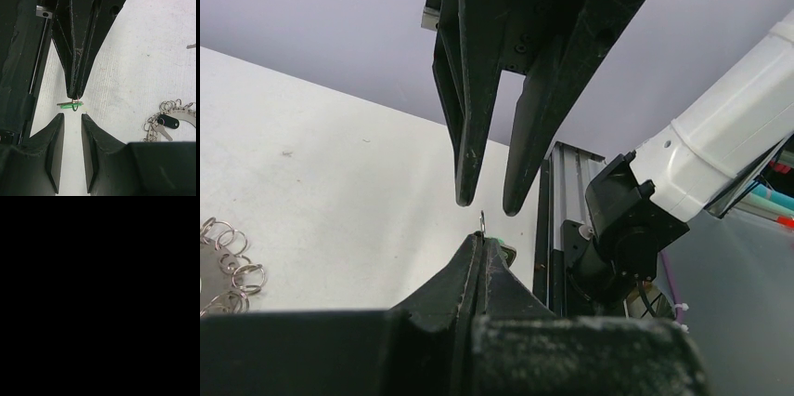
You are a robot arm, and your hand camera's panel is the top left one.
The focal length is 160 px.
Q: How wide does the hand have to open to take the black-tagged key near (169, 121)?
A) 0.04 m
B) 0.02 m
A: B
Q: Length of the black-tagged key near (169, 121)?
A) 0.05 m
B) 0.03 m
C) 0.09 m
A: A
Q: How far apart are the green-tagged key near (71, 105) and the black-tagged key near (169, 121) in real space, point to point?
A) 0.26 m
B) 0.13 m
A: A
